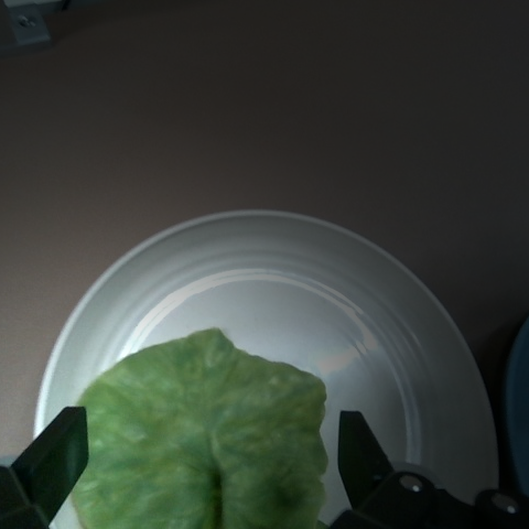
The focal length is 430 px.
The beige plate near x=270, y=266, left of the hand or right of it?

Right

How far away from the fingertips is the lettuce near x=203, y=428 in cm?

Around 0.8 cm

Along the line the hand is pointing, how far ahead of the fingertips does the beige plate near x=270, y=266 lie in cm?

Around 7.0 cm

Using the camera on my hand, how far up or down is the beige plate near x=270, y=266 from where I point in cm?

5.8 cm up

